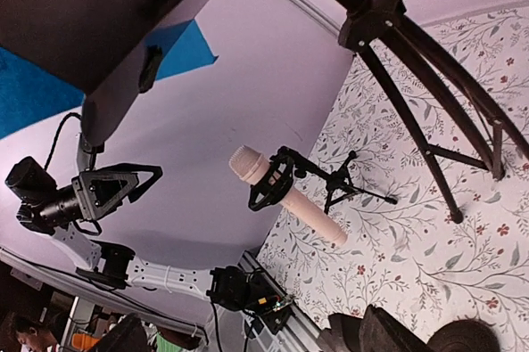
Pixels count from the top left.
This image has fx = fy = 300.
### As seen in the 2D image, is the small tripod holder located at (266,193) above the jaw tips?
Yes.

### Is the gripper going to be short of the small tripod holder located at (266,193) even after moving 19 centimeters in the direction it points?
yes

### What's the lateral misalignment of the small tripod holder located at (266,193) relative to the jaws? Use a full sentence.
Laterally, the small tripod holder located at (266,193) lies away from the gripper tips by 2.2 centimeters right.

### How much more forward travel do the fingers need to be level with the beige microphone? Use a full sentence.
The forward distance from the fingertips along the gripper's pointing direction to the beige microphone is 33.2 centimeters.

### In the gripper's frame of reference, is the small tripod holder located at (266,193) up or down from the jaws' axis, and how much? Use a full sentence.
The gripper's vertical error to the small tripod holder located at (266,193), expressed in its own frame, is 12.6 centimeters down.

